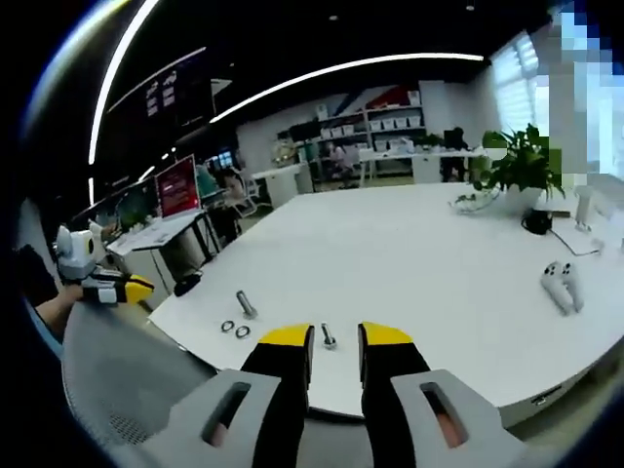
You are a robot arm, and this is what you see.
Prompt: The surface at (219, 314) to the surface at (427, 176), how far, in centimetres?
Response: approx 312.5 centimetres

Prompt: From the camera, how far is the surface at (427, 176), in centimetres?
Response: 277.6 centimetres or so.

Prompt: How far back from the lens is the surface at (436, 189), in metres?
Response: Estimated at 1.012 metres.

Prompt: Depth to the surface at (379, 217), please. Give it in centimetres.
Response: Looks like 79.6 centimetres.

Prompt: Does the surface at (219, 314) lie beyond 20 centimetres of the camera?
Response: yes

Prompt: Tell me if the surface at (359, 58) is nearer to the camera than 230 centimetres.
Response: no

